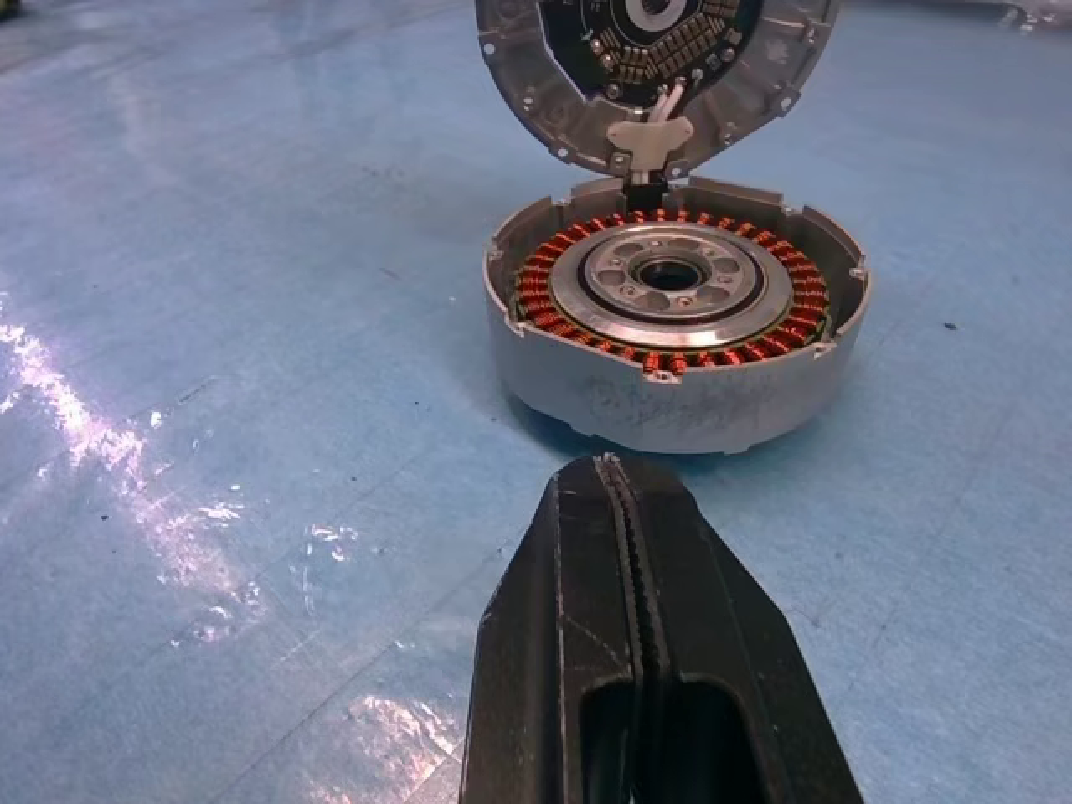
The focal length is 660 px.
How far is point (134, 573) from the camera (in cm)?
16.1
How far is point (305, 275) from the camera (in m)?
0.263
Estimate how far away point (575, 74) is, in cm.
18.1
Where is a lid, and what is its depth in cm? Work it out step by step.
Pixel: (633, 87)
Endpoints: (501, 90), (798, 90)
Apparent span = 798 - 501 = 297 px
Real span ≈ 8.0 cm
Distance from the camera = focal length * real span / apparent span = 660 * 8.0 / 297 = 17.8 cm
